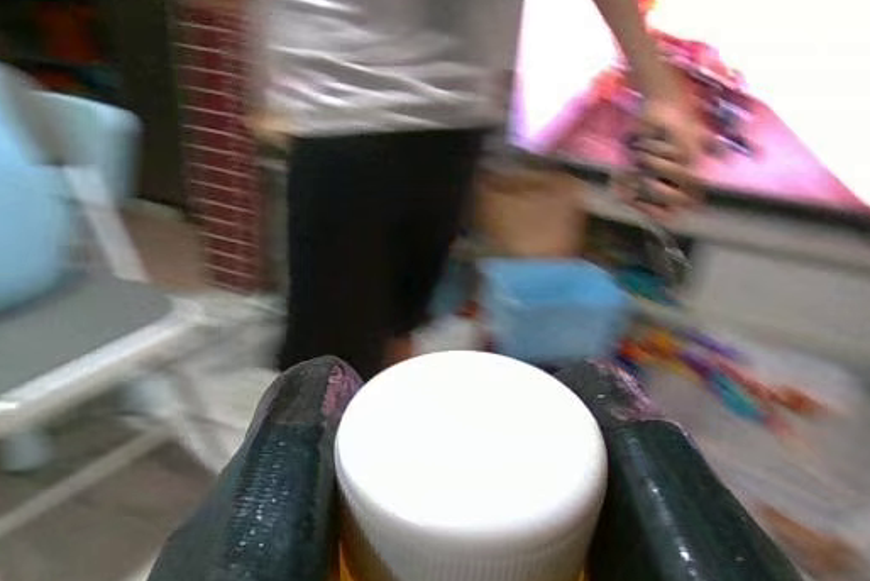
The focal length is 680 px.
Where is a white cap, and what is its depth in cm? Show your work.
Position in the image: (471, 459)
Edges: (344, 498), (601, 498)
Size in pixels = 601 - 344 = 257 px
Physical size ≈ 2.5 cm
Depth = focal length * physical size / size in pixels = 680 * 2.5 / 257 = 6.6 cm
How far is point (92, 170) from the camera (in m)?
1.15
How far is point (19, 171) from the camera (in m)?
0.98
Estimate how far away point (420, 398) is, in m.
0.08
